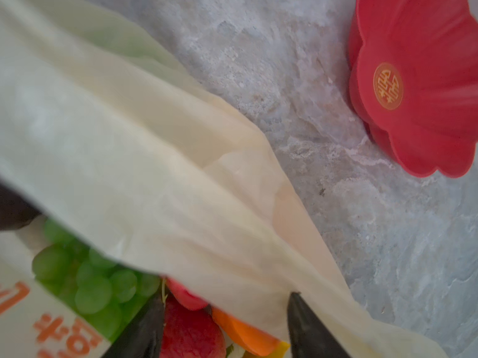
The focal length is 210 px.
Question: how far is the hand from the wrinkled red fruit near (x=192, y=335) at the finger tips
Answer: roughly 8.6 centimetres

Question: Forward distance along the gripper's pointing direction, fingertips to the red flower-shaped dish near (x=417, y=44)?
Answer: roughly 28.5 centimetres

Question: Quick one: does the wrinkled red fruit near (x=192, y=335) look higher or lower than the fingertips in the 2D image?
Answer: lower

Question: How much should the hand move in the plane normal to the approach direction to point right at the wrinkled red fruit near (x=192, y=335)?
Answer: left by 2.4 centimetres, then down by 7.7 centimetres

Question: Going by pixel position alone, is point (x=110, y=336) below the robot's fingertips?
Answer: yes

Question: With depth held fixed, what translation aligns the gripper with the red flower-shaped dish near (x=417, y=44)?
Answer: right by 27.1 centimetres, then up by 12.1 centimetres

